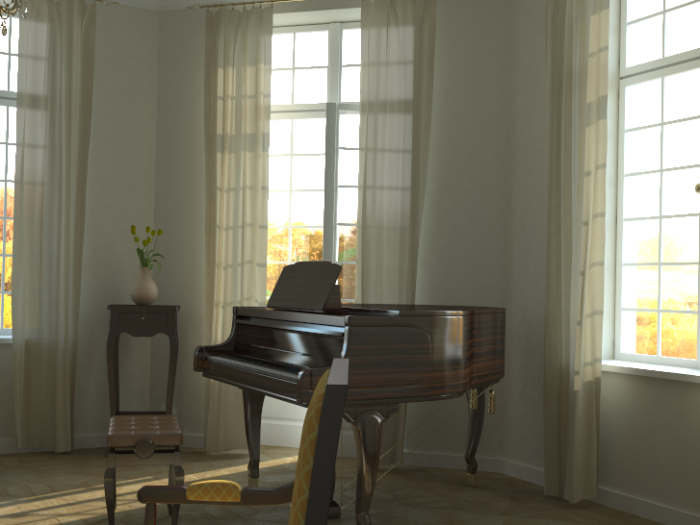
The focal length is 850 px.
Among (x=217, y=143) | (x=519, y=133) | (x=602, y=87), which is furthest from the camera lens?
(x=217, y=143)

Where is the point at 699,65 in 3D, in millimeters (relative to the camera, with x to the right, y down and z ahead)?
(2065, -1163, 5092)

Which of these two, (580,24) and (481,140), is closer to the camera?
(580,24)

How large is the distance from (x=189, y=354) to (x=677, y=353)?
3.61 m

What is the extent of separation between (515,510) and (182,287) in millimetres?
3157

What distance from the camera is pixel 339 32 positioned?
679 centimetres

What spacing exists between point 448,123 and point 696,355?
2371mm

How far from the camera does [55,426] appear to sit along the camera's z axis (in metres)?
6.26

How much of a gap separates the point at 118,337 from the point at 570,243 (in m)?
3.46

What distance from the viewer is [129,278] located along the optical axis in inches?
266

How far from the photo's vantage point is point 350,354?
4058 mm

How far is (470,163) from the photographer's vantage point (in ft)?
20.3

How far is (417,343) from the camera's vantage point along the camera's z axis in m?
4.25

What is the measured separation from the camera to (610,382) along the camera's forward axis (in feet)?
17.1

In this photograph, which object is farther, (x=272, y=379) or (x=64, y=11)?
(x=64, y=11)

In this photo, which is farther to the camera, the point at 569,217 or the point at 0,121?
the point at 0,121

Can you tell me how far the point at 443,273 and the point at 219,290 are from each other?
5.59ft

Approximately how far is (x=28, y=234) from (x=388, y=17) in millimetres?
3074

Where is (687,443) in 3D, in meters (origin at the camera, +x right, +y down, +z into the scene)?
(1.86, 1.00, 4.70)

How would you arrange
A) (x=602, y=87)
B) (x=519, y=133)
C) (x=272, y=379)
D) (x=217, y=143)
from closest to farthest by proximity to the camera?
(x=272, y=379) < (x=602, y=87) < (x=519, y=133) < (x=217, y=143)

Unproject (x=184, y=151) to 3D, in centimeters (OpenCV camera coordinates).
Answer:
(-132, -89, 681)

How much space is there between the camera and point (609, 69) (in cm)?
560

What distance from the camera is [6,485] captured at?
532 centimetres
